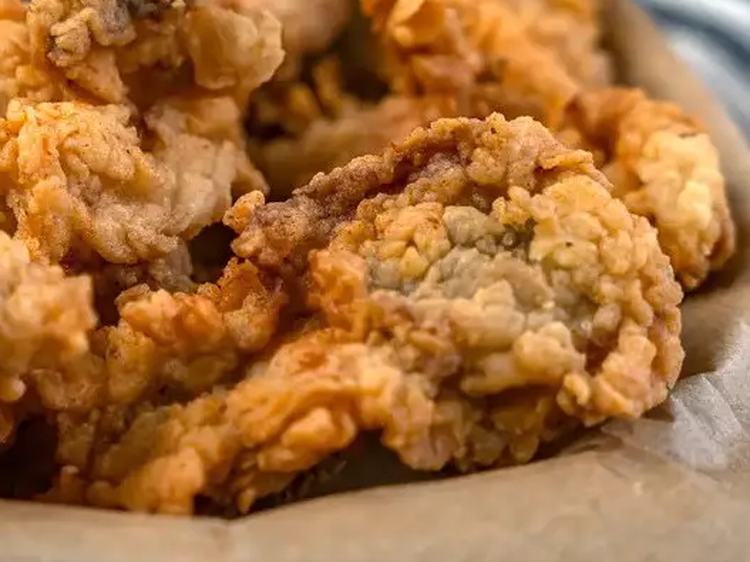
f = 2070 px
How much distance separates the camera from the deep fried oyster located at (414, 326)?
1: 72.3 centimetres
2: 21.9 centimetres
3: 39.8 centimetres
2: 21.9 centimetres
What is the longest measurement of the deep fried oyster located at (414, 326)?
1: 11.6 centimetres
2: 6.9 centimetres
2: 6.9 centimetres
